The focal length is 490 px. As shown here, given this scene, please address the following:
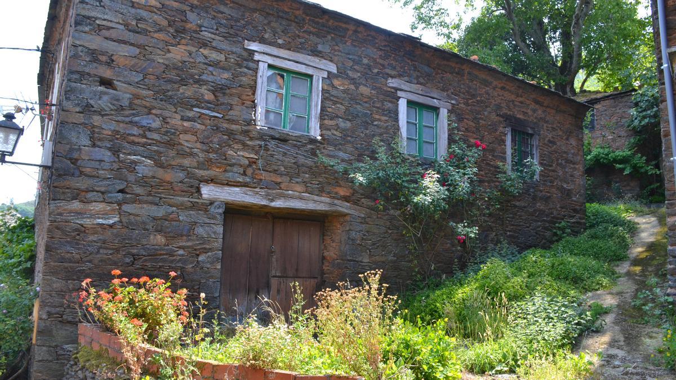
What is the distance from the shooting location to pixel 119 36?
19.6 feet

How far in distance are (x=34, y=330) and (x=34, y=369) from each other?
1.96 ft

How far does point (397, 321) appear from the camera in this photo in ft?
14.5

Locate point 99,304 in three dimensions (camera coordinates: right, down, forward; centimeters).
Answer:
(-227, 109, 469)

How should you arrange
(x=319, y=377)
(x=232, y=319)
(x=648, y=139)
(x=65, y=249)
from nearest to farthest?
(x=319, y=377) < (x=65, y=249) < (x=232, y=319) < (x=648, y=139)

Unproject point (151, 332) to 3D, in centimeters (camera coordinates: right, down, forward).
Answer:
(-178, 136, 470)

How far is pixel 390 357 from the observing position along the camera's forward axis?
3.94m

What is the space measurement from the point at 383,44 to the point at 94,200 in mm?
5107

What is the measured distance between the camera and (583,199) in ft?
37.2

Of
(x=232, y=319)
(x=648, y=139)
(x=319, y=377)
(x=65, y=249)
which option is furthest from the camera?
(x=648, y=139)

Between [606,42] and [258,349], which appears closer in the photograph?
[258,349]

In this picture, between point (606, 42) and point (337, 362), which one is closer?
point (337, 362)

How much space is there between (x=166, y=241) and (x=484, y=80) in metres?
6.71

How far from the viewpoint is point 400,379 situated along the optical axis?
384 centimetres

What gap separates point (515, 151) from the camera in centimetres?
1012

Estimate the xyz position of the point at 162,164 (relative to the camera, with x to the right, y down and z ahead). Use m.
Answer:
(-2.17, -0.31, 6.08)

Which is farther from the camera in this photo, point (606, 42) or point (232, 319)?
point (606, 42)

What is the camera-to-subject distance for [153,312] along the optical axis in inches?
183

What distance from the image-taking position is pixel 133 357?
3953 millimetres

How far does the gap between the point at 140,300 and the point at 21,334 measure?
2.18 metres

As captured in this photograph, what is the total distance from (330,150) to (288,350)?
13.3 feet

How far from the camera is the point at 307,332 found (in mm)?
4516

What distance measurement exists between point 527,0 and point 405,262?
1364cm
